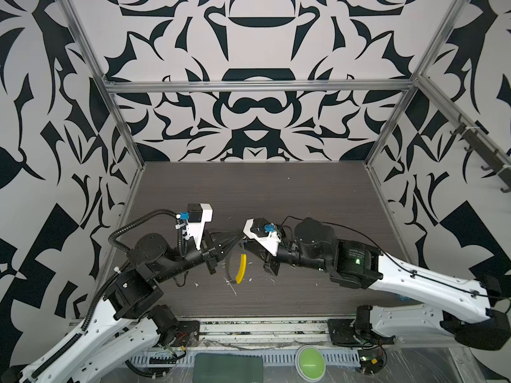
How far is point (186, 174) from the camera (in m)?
1.23
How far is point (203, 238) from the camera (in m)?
0.51
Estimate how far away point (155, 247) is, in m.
0.44
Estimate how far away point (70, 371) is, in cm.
43.7
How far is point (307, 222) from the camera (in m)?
0.46
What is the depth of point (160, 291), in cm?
48.2
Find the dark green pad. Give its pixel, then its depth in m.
(225, 368), 0.697 m
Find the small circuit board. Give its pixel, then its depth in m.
(371, 361), 0.713 m
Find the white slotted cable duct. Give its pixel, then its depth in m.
(141, 358), 0.716 m
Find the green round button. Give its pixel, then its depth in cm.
(309, 362), 69.6 cm
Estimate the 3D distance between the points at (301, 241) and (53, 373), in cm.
47.9
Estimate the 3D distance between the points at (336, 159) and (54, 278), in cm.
125.3
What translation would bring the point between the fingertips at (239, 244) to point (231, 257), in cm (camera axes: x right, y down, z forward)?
-2.0, 3.6, 1.2
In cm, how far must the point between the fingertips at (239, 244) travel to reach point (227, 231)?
7.2
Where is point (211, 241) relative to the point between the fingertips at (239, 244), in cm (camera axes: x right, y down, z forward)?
-5.8, -2.4, -8.4
